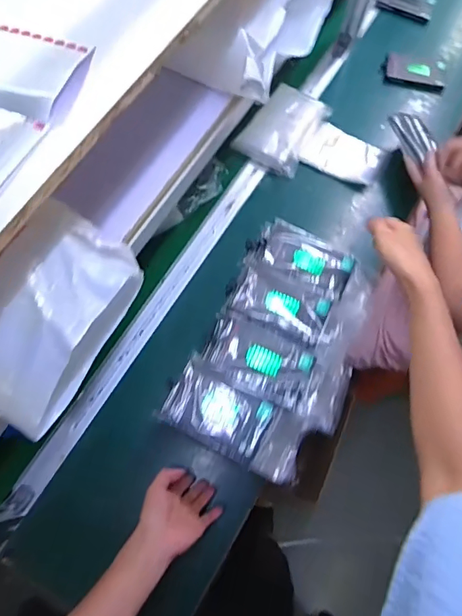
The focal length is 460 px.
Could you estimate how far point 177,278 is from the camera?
84.9cm

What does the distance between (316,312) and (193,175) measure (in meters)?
0.281

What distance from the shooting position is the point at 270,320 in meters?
0.627

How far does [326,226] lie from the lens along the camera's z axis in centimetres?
92.3

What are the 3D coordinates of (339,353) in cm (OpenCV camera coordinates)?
(15.5, 6.5, 65.0)

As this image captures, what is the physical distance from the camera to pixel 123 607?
48.6cm

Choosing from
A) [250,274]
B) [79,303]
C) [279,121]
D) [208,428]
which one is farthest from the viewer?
[279,121]

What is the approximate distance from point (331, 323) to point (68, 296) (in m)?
0.363

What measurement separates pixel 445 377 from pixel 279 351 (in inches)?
8.67

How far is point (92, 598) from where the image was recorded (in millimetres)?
482

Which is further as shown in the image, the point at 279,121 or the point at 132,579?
the point at 279,121

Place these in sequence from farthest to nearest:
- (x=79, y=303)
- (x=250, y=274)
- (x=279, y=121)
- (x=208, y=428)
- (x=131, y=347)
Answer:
(x=279, y=121) → (x=131, y=347) → (x=250, y=274) → (x=208, y=428) → (x=79, y=303)

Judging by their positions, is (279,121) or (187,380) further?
(279,121)

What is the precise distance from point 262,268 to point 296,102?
0.481m

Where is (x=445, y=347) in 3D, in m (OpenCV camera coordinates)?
(0.220, 0.040, 0.469)

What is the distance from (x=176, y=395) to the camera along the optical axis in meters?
0.588

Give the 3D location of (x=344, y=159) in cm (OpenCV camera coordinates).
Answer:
(23.3, -30.4, 93.3)

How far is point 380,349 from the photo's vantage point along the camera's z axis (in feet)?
3.332

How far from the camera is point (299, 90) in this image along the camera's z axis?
974 mm

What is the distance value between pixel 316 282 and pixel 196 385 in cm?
22.3

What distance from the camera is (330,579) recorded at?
51.42 inches

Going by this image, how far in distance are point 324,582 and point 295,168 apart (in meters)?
1.153

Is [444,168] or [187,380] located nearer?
[187,380]
